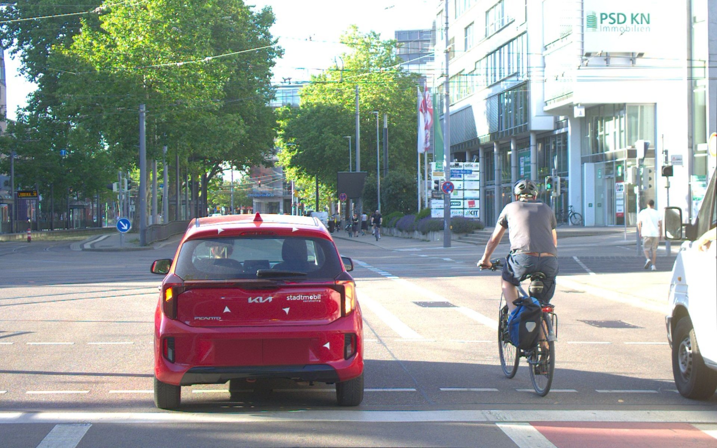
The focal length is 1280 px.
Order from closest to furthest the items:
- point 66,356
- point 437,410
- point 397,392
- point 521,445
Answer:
point 521,445
point 437,410
point 397,392
point 66,356

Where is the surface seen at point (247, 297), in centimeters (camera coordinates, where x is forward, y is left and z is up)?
(917, 78, -56)

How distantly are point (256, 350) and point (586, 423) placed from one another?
2.49 meters

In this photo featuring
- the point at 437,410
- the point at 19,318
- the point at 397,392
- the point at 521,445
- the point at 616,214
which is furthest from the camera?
the point at 616,214

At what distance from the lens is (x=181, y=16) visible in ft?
204

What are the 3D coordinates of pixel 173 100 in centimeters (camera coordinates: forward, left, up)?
(6310, 902, 581)

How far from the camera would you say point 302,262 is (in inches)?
370

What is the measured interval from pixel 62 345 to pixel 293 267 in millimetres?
5930

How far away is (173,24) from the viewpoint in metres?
62.1

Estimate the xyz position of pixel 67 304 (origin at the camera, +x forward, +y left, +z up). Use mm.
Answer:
(21970, 4948, -1442)

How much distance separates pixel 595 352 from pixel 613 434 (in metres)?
5.38

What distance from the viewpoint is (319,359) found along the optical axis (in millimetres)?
9192

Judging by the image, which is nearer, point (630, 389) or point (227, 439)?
point (227, 439)

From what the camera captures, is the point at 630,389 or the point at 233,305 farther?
the point at 630,389

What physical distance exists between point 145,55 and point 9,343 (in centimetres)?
4910

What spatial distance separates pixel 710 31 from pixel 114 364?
181 ft

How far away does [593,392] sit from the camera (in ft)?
36.3

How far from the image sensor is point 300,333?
9246mm

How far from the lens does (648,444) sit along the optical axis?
8567 mm

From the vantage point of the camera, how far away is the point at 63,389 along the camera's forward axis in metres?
10.9

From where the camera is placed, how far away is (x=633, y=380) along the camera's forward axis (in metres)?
11.9

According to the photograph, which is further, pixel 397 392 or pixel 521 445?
pixel 397 392

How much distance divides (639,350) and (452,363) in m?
2.64
